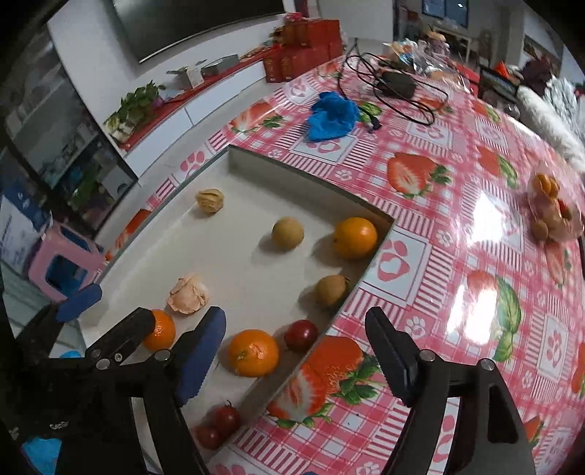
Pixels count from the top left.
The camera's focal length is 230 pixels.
Q: Width across the brown round fruit seen at (287, 231), please. In centimeters, please.
A: 2.5
Q: Which of the blue cloth seen at (333, 117) or the brown round fruit seen at (287, 231) is the shorter distance from the camera?
A: brown round fruit
